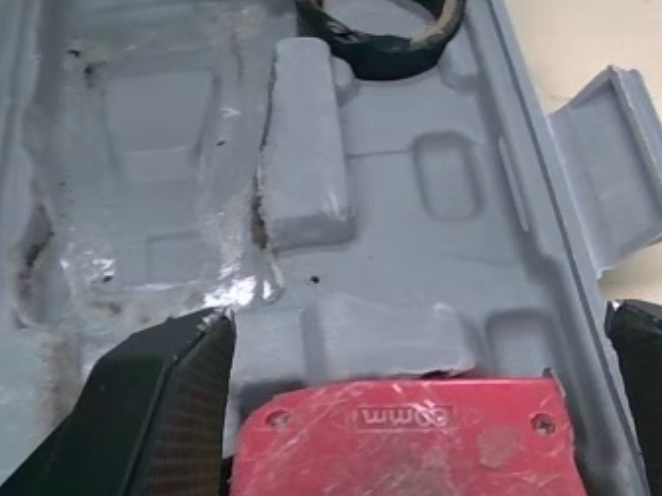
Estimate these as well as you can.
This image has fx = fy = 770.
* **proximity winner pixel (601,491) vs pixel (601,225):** pixel (601,491)
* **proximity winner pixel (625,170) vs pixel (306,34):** pixel (625,170)
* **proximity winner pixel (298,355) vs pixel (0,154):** pixel (298,355)
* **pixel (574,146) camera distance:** 168 millimeters
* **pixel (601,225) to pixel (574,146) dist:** 20 millimeters
